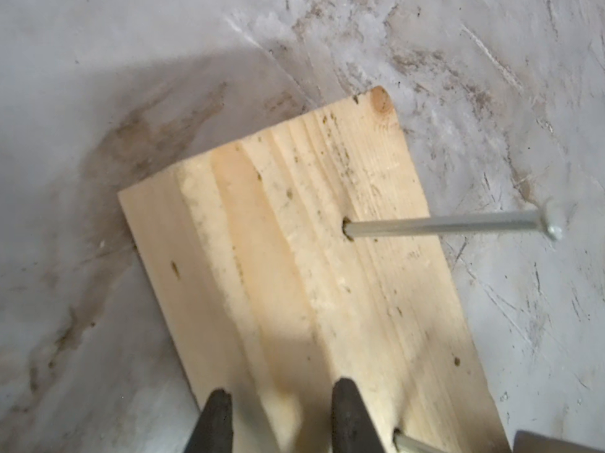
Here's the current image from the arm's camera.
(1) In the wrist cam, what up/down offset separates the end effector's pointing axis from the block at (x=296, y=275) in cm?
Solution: 2.4 up
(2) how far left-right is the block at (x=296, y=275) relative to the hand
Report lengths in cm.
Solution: 0.7 to the right
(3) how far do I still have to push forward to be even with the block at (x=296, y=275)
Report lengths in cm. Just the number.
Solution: 1.5
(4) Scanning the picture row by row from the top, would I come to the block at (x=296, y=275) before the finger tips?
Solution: yes
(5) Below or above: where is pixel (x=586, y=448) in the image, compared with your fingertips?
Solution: below
